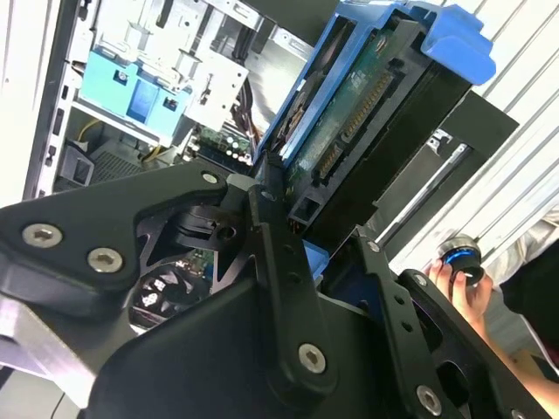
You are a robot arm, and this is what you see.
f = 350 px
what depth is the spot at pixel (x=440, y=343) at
Depth: 10.2 cm.
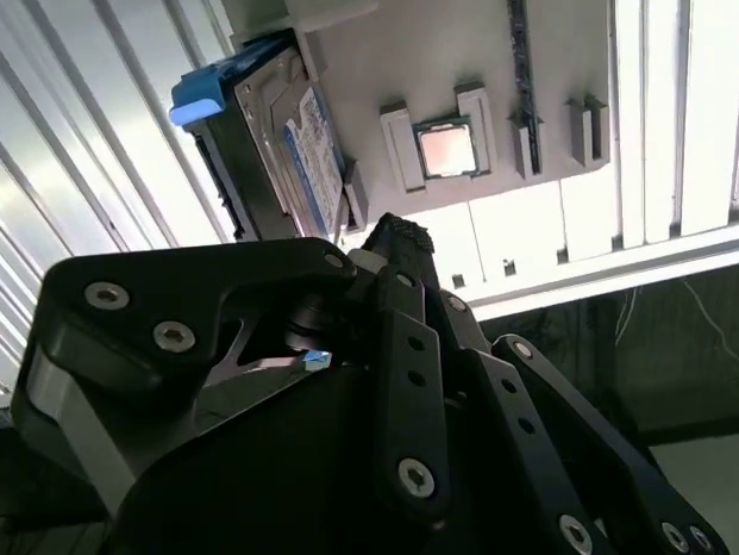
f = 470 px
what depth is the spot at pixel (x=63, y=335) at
Depth: 6.7 cm.
